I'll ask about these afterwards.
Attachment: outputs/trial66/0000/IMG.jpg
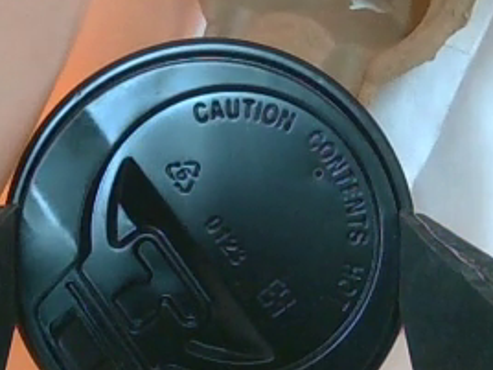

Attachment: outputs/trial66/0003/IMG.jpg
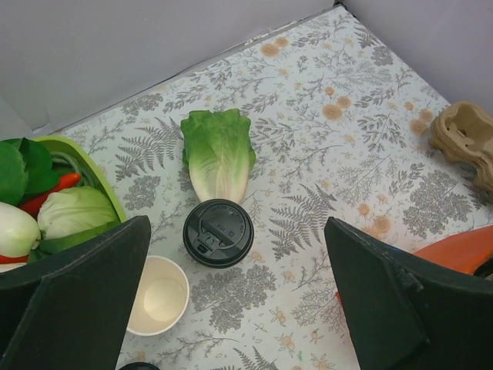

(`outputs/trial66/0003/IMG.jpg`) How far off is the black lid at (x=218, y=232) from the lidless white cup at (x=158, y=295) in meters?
The vector from the lidless white cup at (x=158, y=295) to the black lid at (x=218, y=232) has a length of 0.150 meters.
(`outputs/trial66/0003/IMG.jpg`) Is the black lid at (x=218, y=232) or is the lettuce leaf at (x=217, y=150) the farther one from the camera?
As for the black lid at (x=218, y=232) and the lettuce leaf at (x=217, y=150), the farther away is the lettuce leaf.
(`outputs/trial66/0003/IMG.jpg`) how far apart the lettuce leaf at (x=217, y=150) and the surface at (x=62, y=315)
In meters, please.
The lettuce leaf at (x=217, y=150) and the surface at (x=62, y=315) sit about 0.381 meters from each other.
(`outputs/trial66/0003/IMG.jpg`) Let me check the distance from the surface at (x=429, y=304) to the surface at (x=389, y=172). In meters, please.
The surface at (x=389, y=172) lies at a distance from the surface at (x=429, y=304) of about 0.555 meters.
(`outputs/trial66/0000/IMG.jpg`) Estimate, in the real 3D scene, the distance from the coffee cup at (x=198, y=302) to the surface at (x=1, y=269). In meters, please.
Measured point to point, the coffee cup at (x=198, y=302) and the surface at (x=1, y=269) are 0.038 meters apart.
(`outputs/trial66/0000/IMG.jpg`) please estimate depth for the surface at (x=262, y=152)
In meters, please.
The range from the camera to the surface at (x=262, y=152) is 0.142 meters.
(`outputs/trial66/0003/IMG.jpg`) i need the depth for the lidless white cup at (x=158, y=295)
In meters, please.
The z-distance from the camera to the lidless white cup at (x=158, y=295) is 0.438 meters.
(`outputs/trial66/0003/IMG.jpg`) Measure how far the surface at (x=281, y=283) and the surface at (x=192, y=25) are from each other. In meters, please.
The distance separating the surface at (x=281, y=283) and the surface at (x=192, y=25) is roughly 0.490 meters.
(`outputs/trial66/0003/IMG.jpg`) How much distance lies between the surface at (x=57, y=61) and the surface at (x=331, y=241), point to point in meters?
Measured in 3D, the distance from the surface at (x=57, y=61) to the surface at (x=331, y=241) is 0.514 meters.
